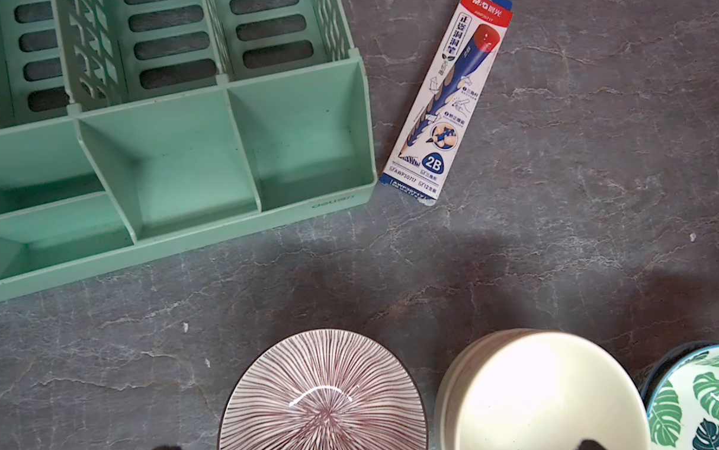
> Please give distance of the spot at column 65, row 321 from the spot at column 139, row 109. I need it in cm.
Somewhere around 15.7 cm.
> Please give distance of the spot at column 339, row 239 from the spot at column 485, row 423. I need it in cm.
Somewhere around 16.0 cm.
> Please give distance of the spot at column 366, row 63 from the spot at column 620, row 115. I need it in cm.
Somewhere around 23.7 cm.
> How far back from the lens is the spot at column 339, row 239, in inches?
Estimated at 12.3 in.
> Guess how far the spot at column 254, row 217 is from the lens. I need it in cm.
27.0 cm from the camera.
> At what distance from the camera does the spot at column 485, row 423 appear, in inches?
I'd say 10.3 in.
